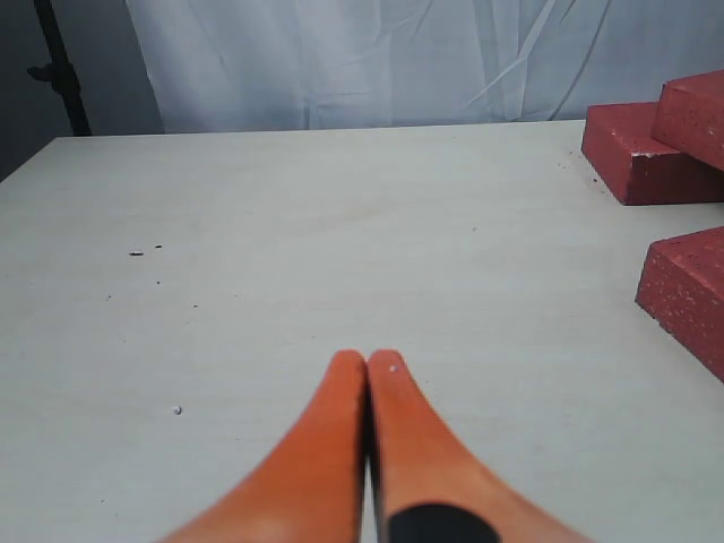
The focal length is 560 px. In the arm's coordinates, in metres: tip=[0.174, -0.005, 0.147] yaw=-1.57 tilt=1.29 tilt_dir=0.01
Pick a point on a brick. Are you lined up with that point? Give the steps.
Brick: pixel (645, 172)
Spot straight below the gripper: below the image
Offset right in the image ≈ 0.236 m
Offset up in the image ≈ 0.339 m
Image right, in the arm's axes = (cos(yaw), sin(yaw)) = (cos(-1.57), sin(-1.57)) = (0.001, -1.000)
Image up, in the arm's axes = (-sin(yaw), cos(yaw)) = (1.000, 0.001)
Move = offset right × image right + offset up × image up = 0.236 × (0.001, -1.000) + 0.339 × (1.000, 0.001) = (0.339, -0.236) m
Goal = tip + move = (0.174, -0.005) + (0.339, -0.236) = (0.513, -0.241) m
Distance to move = √(0.339² + (-0.236)²) = 0.413 m
Lined up (within 0.02 m)? 0.413 ≥ 0.02, so no
